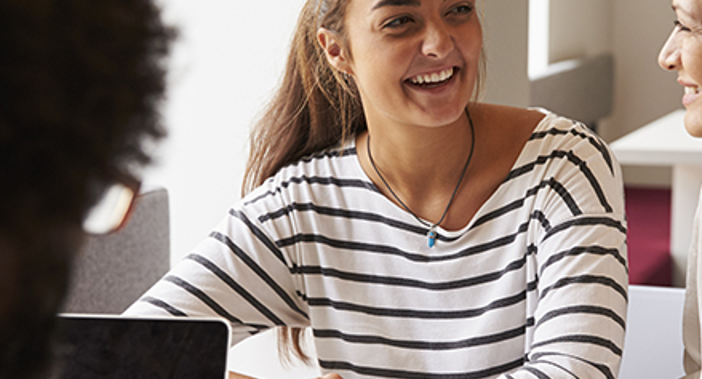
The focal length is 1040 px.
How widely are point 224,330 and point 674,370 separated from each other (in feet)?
3.66

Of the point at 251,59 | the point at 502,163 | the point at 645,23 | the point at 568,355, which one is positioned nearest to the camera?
the point at 568,355

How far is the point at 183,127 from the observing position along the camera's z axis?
2.54 meters

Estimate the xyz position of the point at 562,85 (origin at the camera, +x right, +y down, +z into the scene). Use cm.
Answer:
(94, -46, 457)

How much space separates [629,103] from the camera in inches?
224

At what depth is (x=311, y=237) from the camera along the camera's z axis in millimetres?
1380

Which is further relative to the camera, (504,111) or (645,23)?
(645,23)

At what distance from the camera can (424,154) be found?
4.54ft

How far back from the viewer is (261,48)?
2428mm

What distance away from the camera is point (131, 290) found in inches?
97.6

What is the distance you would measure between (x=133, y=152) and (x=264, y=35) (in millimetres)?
2079

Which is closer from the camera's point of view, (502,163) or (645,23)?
(502,163)

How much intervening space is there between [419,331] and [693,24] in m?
0.50

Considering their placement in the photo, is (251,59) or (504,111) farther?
(251,59)

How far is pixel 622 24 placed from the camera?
18.4ft

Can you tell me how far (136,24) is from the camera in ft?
1.16

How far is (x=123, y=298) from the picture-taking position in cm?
247

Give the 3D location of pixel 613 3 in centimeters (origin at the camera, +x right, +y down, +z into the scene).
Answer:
(145, -103, 564)

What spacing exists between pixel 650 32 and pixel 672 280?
260 centimetres

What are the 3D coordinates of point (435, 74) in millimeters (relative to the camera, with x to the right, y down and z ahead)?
(109, -148, 1329)

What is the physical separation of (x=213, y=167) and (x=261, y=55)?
308mm

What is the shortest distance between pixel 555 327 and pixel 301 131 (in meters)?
0.52

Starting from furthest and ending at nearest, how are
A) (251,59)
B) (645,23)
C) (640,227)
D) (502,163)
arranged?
1. (645,23)
2. (640,227)
3. (251,59)
4. (502,163)
